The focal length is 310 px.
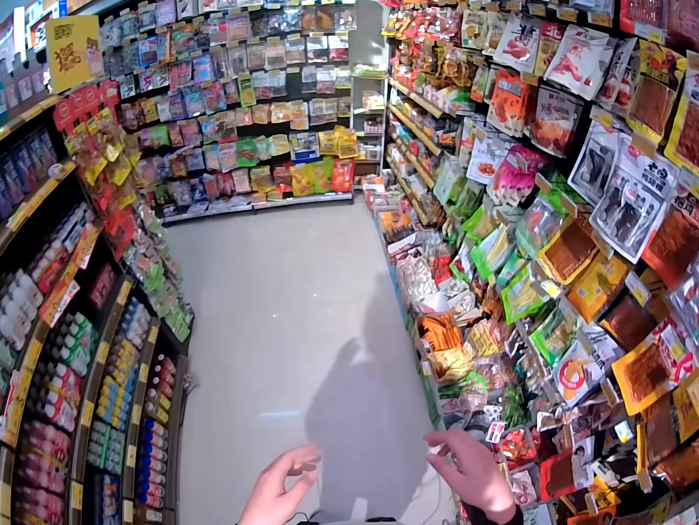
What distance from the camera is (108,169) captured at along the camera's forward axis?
91.5 centimetres

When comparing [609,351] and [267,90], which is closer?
[609,351]

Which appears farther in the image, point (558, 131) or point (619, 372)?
point (558, 131)

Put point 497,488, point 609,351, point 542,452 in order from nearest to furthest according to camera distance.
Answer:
point 497,488 → point 609,351 → point 542,452

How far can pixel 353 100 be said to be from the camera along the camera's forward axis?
2.346 metres

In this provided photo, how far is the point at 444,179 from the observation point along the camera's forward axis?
5.404 ft

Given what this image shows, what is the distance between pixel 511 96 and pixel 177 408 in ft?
6.891

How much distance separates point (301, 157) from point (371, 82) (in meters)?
0.872

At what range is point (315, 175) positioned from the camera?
2.648 m

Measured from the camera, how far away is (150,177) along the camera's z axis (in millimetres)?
2233

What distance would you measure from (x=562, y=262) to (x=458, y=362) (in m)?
0.685

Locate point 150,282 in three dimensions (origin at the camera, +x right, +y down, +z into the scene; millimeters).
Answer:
(-930, 87, 1252)

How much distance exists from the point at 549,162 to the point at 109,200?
173.6 cm

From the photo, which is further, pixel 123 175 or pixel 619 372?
pixel 123 175

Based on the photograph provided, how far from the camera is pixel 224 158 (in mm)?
2329

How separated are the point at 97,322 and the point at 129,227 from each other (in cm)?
44.8

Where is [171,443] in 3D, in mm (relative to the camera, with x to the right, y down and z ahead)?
(-888, 892, 1181)

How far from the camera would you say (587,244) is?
80.4cm

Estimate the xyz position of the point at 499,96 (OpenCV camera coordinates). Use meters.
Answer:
(0.609, -0.679, 1.044)

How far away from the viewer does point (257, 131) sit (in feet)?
7.591

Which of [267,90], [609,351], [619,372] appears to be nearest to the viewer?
[619,372]

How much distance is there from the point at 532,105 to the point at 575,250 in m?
0.595

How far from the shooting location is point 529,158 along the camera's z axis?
1.077m
